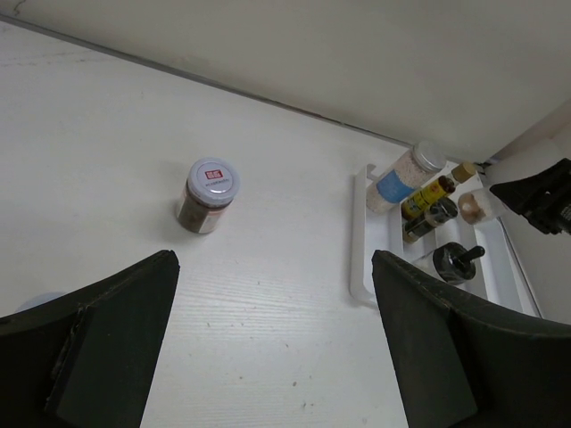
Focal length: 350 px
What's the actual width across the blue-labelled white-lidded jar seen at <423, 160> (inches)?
About 2.1 in across.
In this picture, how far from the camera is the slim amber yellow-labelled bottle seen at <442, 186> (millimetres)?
About 593 mm.
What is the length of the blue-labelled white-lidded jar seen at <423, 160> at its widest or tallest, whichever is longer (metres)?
Best guess, 0.155 m.
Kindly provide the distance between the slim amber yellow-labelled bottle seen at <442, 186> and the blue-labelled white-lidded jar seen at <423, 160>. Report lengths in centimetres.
Looks like 9.1 cm.
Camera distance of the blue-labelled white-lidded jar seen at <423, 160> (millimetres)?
The depth is 531 mm.
